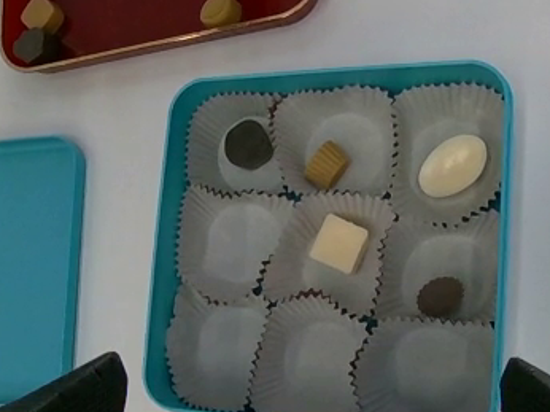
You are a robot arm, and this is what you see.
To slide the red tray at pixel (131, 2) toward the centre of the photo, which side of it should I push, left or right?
Left
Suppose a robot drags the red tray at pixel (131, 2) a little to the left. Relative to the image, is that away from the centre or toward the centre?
Away from the centre
